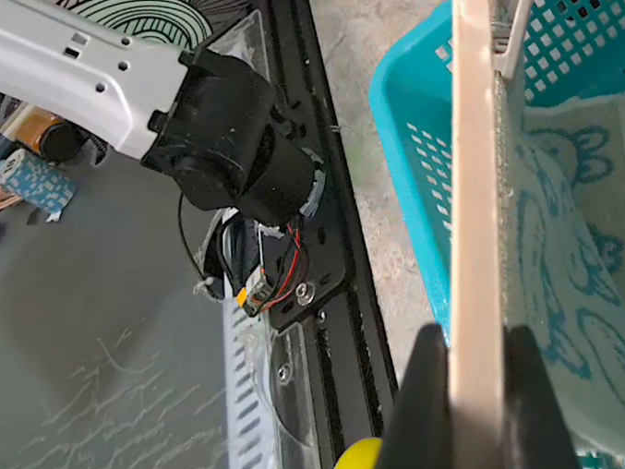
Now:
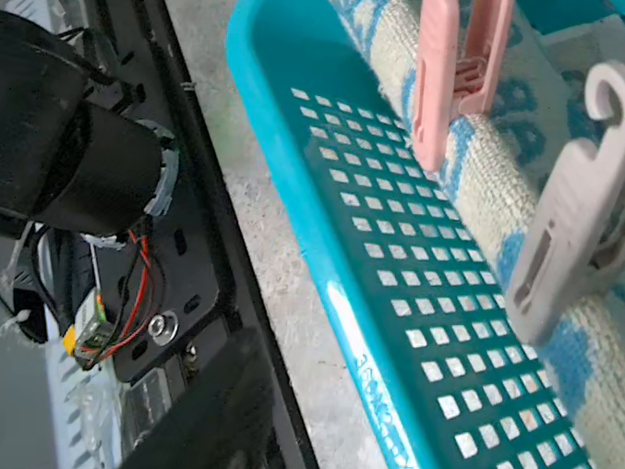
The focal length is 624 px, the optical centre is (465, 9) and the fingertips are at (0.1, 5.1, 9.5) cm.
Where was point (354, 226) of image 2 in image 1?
[443, 226]
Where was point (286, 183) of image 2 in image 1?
[402, 191]
